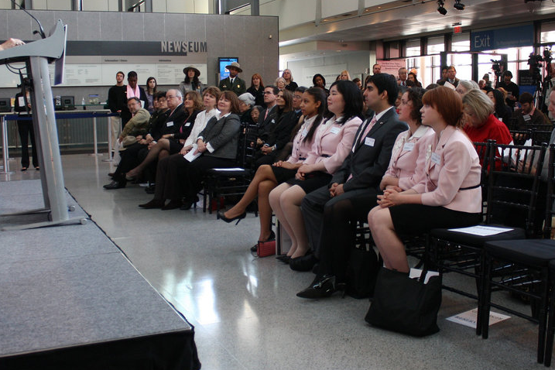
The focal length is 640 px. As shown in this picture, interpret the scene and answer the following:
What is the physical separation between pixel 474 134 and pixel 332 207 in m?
1.20

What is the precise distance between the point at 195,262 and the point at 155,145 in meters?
3.13

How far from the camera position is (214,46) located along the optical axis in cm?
1399

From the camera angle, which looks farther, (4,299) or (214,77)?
(214,77)

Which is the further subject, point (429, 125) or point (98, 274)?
point (429, 125)

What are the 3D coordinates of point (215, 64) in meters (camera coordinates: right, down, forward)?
(-1.36, -2.65, 14.04)

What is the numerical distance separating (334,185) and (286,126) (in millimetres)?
1751

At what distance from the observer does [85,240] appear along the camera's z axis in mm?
2936

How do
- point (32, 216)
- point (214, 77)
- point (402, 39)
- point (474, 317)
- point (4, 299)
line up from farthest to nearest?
point (402, 39), point (214, 77), point (32, 216), point (474, 317), point (4, 299)

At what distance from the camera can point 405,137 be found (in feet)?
11.6

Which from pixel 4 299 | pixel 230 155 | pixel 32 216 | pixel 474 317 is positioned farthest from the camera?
pixel 230 155

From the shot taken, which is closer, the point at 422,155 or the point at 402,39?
the point at 422,155

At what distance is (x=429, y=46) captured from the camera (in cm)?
1729

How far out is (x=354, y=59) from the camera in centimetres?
1969

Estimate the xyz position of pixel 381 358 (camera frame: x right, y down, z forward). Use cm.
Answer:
(42, 71, 261)

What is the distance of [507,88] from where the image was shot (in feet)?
34.5

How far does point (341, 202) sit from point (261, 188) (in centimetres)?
123

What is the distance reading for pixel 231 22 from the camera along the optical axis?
46.2 ft

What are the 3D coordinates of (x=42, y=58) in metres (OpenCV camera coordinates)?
(-1.19, -0.64, 3.24)

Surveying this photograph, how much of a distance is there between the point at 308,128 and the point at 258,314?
179cm

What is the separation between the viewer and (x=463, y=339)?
281cm

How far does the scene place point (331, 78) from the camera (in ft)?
68.0

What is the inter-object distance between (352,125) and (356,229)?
801mm
